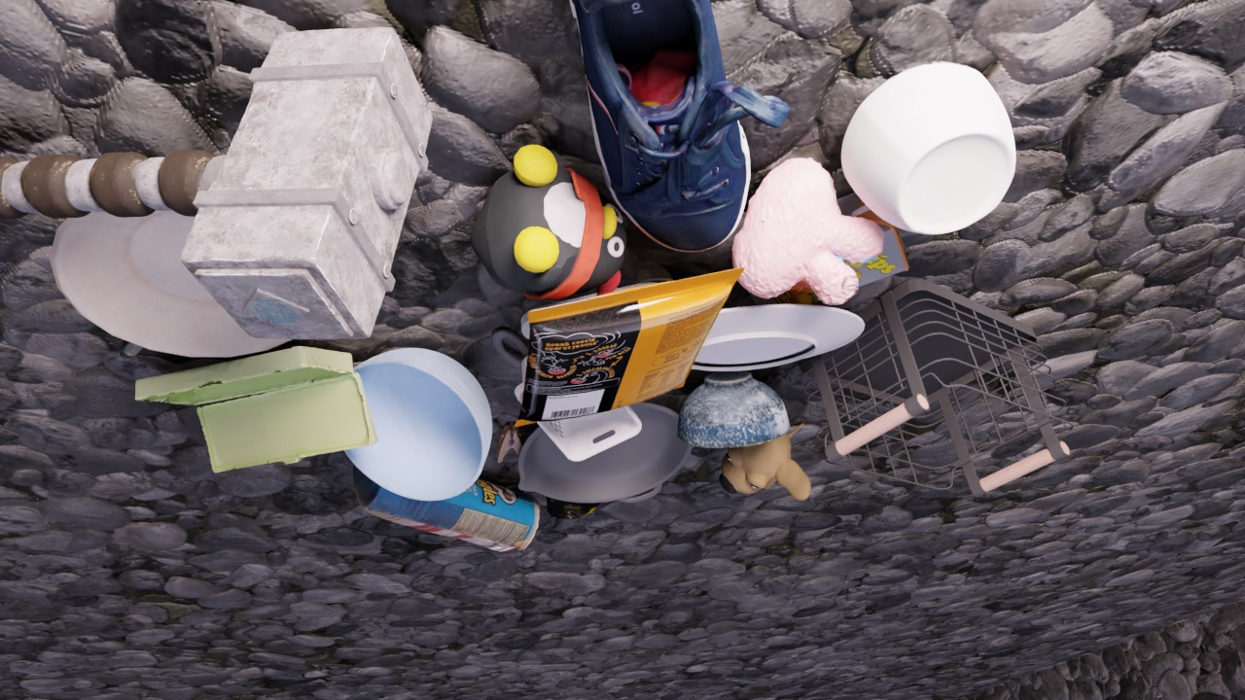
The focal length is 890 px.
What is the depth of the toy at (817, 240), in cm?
66.9
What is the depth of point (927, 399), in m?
0.819
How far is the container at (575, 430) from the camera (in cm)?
84.5
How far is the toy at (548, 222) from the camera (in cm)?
64.2
